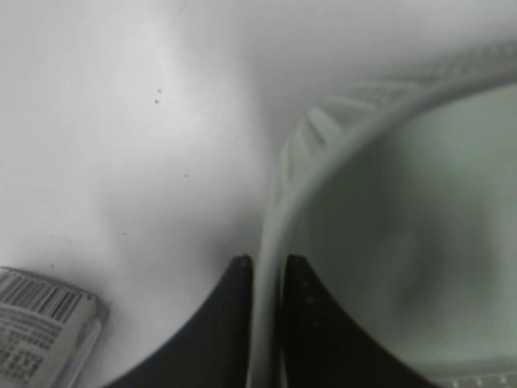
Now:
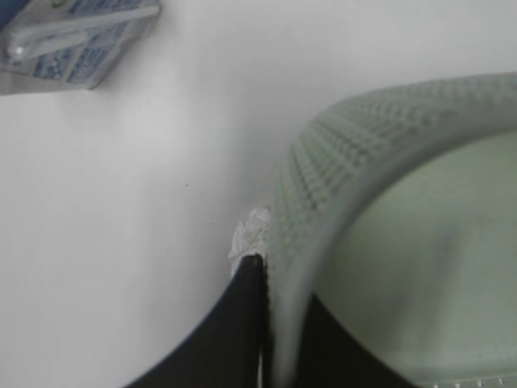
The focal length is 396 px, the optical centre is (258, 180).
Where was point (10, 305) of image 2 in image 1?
out of view
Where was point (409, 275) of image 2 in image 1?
out of view
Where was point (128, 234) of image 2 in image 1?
out of view
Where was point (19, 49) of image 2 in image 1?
out of view
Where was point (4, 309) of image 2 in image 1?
out of view
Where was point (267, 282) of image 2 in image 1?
on the gripper
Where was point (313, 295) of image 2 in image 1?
on the gripper
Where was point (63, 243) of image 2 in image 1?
out of view
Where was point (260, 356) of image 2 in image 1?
on the gripper
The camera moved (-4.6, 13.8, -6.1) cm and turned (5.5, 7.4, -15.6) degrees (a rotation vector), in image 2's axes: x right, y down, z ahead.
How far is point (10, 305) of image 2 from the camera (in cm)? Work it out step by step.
Match in image 1: out of view, so can't triangulate
Depth by eye ≈ 23.6 cm
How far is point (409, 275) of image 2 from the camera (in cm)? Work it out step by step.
Match in image 1: out of view, so can't triangulate
Depth by eye ≈ 16.7 cm
